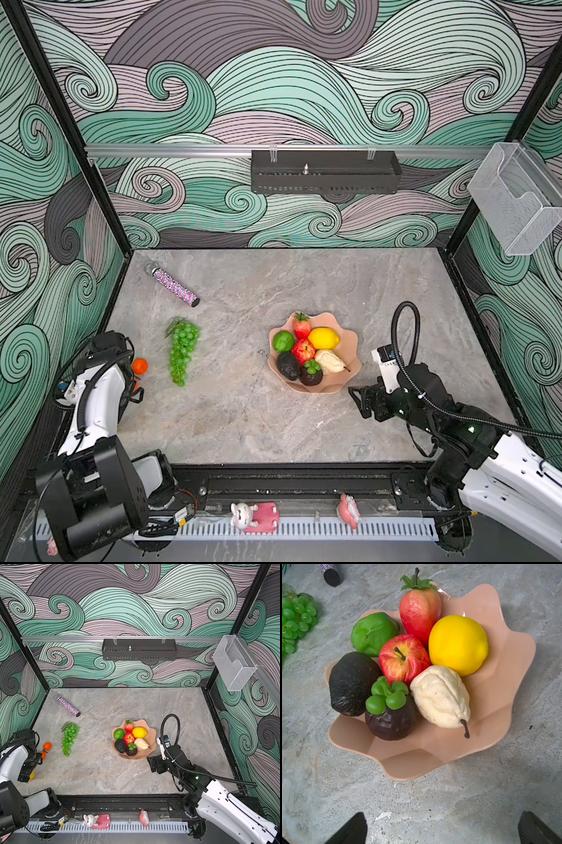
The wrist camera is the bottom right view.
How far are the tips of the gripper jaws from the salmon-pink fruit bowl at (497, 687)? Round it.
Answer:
16 cm
